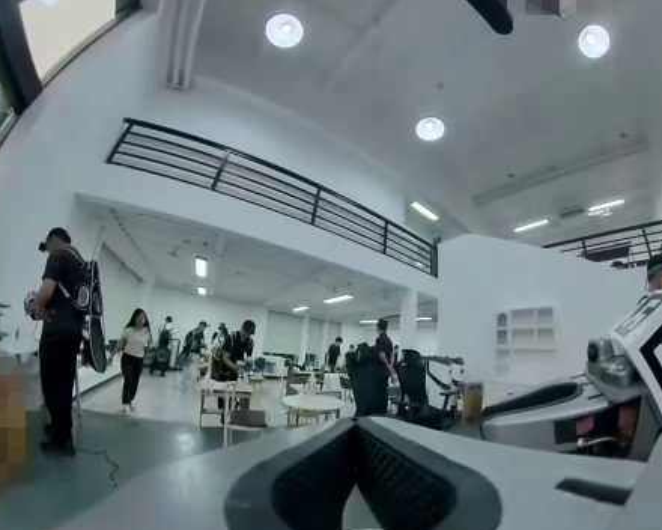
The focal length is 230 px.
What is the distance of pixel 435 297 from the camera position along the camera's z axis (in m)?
4.73

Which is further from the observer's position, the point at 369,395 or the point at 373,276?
the point at 373,276

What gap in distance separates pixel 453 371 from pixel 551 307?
1955mm

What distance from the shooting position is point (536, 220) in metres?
6.41

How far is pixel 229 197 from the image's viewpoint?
118.39 inches

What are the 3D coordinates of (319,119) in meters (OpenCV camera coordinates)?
(-0.254, -2.940, 4.356)

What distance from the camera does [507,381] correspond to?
2550mm

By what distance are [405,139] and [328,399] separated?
5890 millimetres

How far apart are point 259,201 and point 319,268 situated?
1563mm

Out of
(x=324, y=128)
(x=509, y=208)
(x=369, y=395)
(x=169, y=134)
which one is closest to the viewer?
(x=369, y=395)

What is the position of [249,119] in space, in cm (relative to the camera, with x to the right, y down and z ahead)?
(-142.8, -256.7, 368.6)

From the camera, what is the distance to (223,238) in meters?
3.32

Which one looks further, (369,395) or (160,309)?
(160,309)

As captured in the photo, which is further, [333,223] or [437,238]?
[437,238]

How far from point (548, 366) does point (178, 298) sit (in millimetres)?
8808

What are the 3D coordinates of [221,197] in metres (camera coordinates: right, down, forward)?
(-1.458, -0.931, 2.955)

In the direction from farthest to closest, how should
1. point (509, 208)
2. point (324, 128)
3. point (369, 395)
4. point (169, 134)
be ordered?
point (509, 208), point (324, 128), point (169, 134), point (369, 395)

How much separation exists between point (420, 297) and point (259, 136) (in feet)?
14.89

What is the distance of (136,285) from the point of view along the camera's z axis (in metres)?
5.45

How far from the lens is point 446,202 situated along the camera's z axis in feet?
19.80

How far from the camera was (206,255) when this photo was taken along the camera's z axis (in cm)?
435.3

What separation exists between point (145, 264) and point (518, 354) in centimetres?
841.9

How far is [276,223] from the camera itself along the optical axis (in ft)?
10.68
